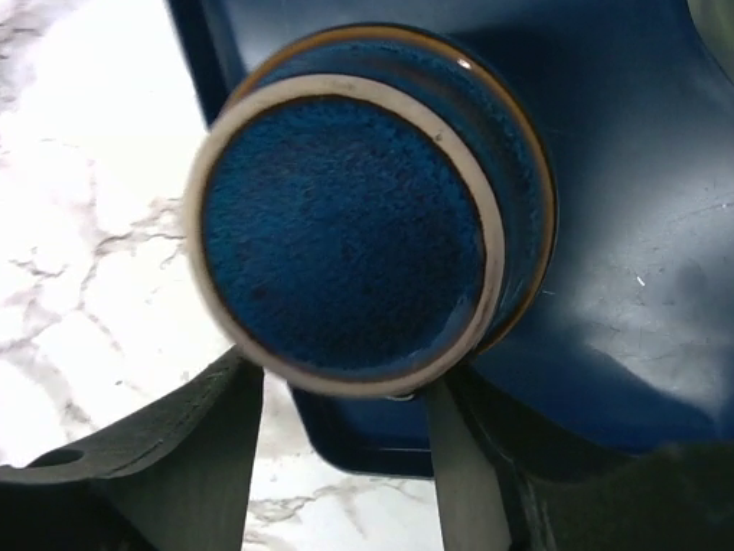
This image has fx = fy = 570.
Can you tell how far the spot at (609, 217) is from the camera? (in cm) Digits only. 14.6
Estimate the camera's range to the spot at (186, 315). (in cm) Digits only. 20.8
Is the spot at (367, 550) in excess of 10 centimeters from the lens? yes
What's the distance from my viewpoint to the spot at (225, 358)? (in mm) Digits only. 127
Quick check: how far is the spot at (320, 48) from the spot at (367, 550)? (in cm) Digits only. 20.1
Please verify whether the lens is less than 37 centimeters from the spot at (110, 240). yes
